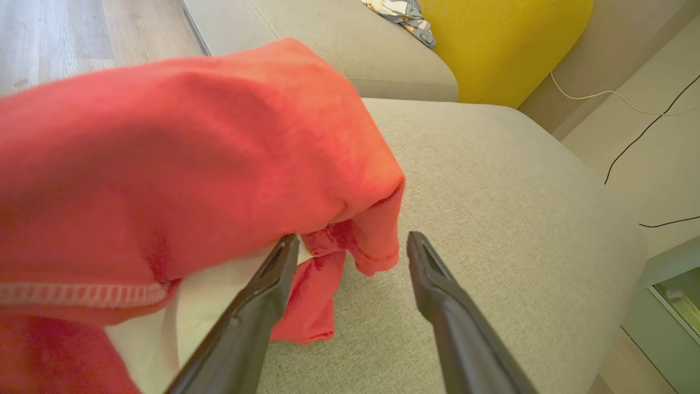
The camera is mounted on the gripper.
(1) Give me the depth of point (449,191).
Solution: 35.7 cm
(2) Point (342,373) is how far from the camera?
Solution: 18.1 cm
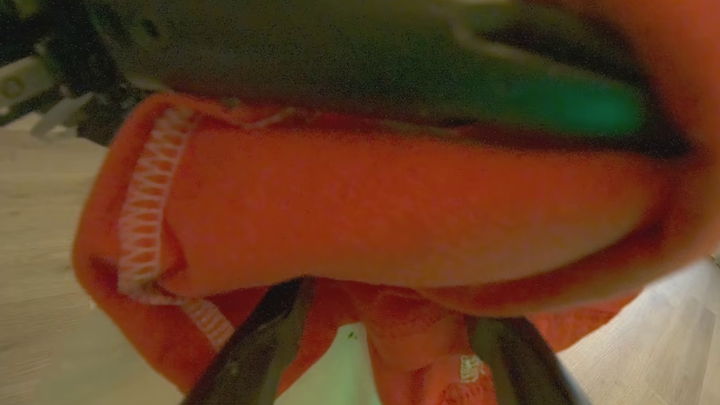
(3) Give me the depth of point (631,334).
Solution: 116.3 cm
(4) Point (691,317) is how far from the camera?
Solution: 149.4 cm
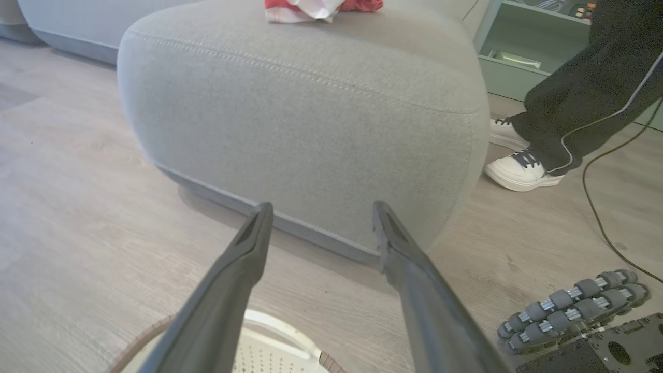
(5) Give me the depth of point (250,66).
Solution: 29.7 cm
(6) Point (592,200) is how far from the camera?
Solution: 76.5 cm
